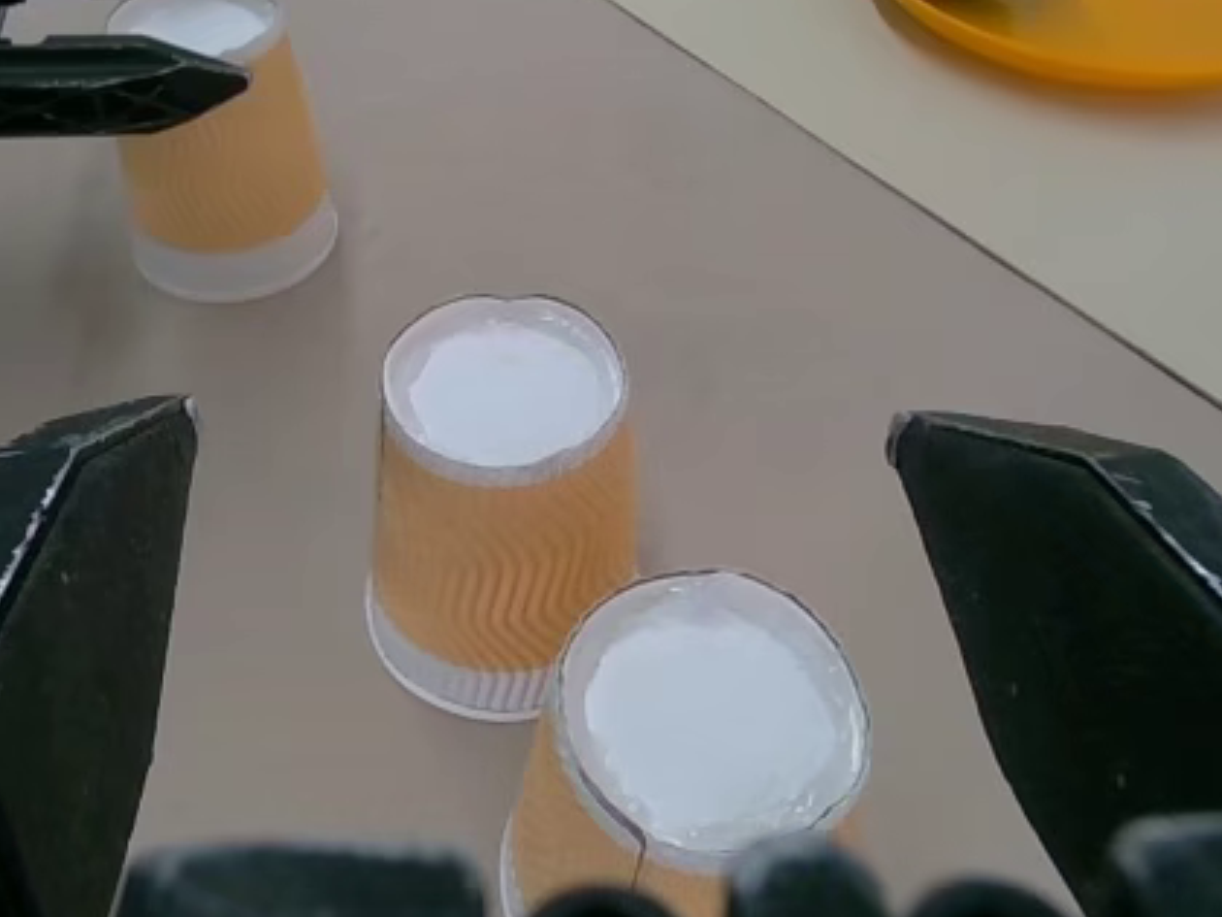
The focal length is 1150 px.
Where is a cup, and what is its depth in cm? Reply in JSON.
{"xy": [507, 519], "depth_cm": 24.1}
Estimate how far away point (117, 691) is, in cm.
7.8
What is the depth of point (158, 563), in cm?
8.9
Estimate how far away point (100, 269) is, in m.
0.403
